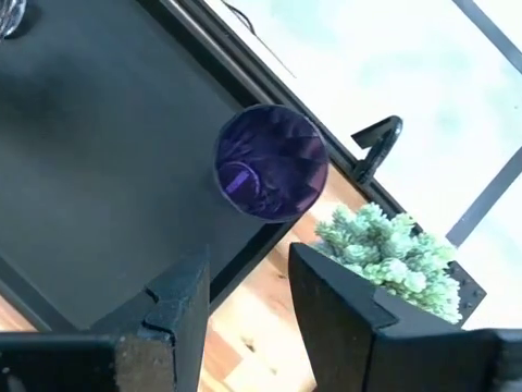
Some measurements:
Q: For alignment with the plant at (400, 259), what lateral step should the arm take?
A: 0.150 m right
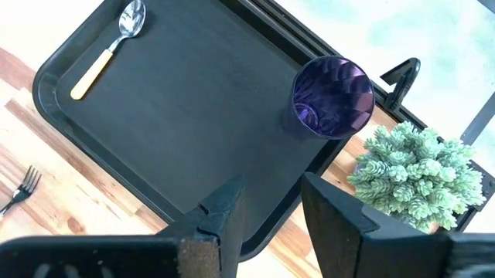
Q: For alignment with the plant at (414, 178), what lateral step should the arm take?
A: 0.179 m right
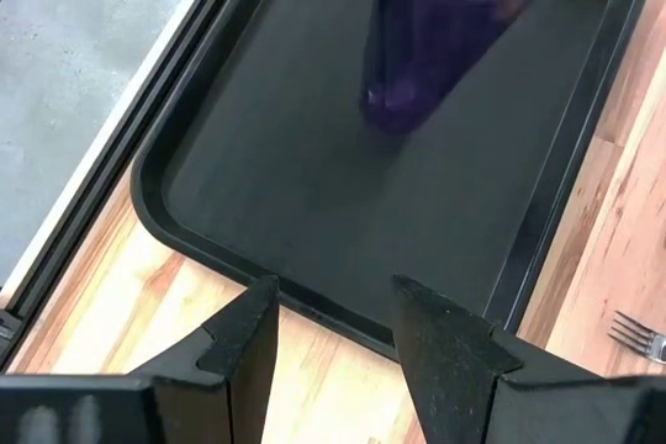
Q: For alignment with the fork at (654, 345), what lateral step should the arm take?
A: 0.282 m right
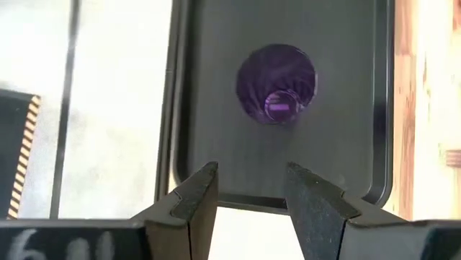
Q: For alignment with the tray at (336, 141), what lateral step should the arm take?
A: 0.160 m right
